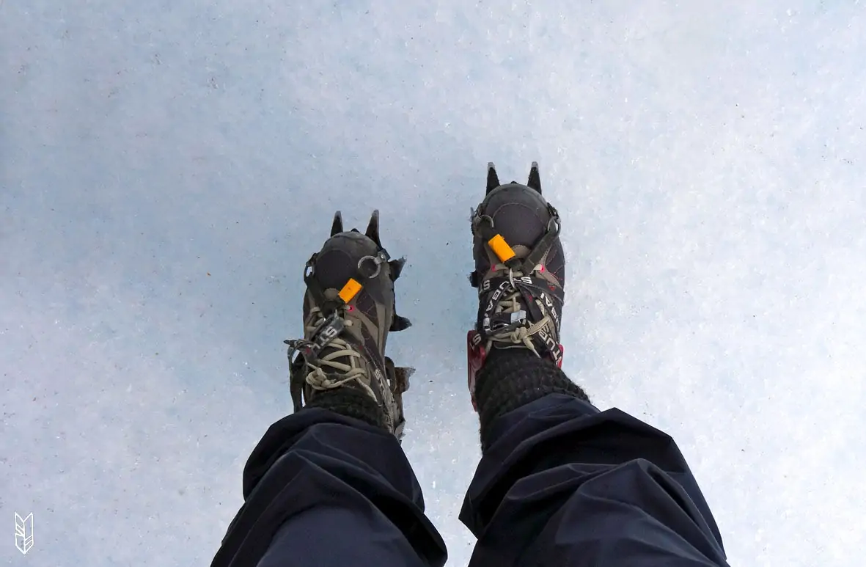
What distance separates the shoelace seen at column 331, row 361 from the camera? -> 80.0 cm
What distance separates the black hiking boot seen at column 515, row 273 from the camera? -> 82.9 cm
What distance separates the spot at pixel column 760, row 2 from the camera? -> 86.0 cm
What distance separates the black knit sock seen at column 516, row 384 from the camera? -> 75.2 cm
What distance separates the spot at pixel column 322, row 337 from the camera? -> 80.0 cm
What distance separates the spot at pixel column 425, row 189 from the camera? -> 86.2 cm
